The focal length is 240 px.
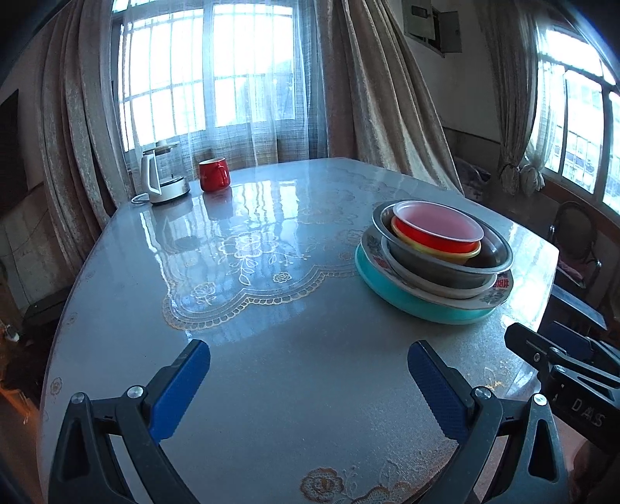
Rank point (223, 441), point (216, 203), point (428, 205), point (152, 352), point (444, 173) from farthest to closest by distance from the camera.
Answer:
point (444, 173), point (216, 203), point (428, 205), point (152, 352), point (223, 441)

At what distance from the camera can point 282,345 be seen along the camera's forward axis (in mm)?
204

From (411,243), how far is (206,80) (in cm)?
129.9

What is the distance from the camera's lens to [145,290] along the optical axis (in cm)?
26.6

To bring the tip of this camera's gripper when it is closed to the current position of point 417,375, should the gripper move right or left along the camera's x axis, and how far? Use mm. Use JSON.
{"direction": "right", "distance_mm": 52}

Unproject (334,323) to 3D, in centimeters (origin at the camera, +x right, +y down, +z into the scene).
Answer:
(2.6, 5.1, 22.5)

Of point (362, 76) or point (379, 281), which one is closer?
point (379, 281)

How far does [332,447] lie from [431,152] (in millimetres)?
1600

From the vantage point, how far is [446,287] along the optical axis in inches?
7.94

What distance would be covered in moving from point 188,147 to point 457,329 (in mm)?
1178

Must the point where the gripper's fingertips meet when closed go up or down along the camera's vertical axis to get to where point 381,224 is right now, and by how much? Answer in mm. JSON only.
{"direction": "up", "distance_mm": 83}

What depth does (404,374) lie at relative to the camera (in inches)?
6.81

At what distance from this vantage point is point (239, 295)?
260 mm

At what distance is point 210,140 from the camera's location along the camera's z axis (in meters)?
0.958

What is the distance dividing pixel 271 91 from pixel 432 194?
3.041 feet

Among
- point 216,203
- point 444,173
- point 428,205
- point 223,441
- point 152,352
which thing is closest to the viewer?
point 223,441

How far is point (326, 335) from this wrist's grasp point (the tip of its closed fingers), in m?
0.087

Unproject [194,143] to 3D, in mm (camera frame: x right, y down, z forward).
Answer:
(-540, -604, 929)

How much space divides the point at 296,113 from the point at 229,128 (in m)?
0.375

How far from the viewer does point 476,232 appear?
0.726 ft

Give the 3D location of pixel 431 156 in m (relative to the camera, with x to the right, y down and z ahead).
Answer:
(0.778, -0.713, 1.230)

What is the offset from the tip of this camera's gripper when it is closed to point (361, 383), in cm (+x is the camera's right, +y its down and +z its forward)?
(4.3, 5.4, 4.0)

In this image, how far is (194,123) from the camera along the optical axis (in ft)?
3.503

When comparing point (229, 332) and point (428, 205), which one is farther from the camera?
point (428, 205)

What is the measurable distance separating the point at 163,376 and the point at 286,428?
10.7 cm

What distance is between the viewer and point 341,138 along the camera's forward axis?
109.3 cm

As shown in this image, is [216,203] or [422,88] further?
[422,88]
